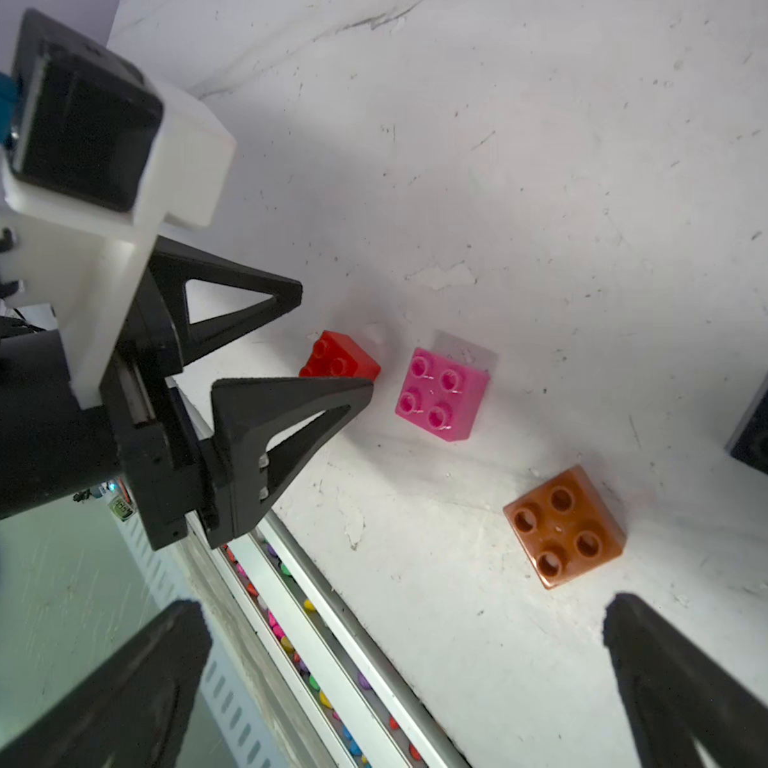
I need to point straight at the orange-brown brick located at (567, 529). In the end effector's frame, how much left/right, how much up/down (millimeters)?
61mm right / 31mm down.
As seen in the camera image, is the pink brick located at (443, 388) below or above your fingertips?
Above.
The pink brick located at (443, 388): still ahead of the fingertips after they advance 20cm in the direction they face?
No.
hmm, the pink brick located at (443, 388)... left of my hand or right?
Right.
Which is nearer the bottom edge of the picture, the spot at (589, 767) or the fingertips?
The spot at (589, 767).
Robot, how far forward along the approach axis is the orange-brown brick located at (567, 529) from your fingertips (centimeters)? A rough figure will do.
6cm.
